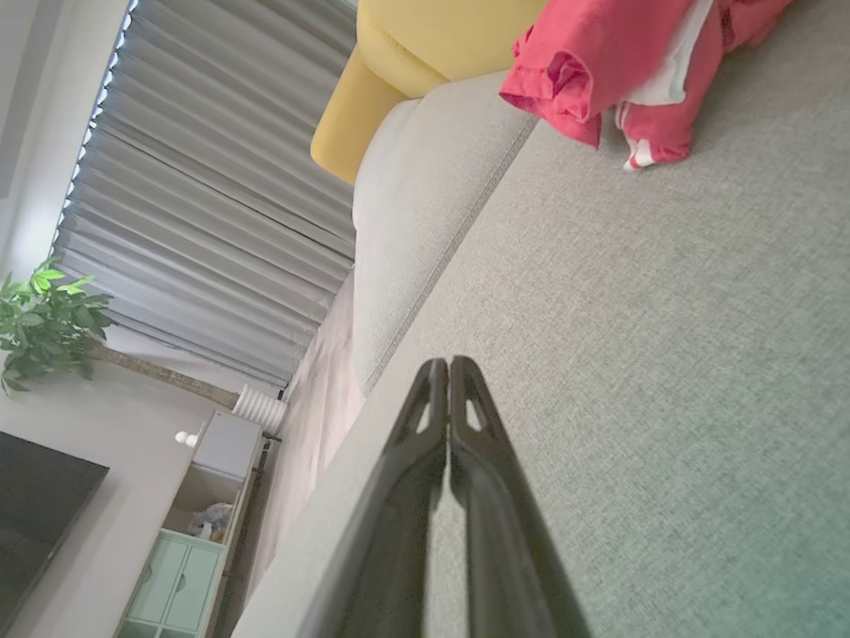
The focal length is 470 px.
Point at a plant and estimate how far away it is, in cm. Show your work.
Pixel: (47, 327)
Edge pixels: (21, 390), (62, 285)
Apparent span = sqrt((62 - 21)**2 + (390 - 285)**2) = 113 px
Real span ~ 69.7 cm
Depth = focal length * real span / apparent span = 470 * 69.7 / 113 = 289.9 cm
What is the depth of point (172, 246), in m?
3.537
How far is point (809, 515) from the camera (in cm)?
11.5
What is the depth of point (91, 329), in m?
2.985
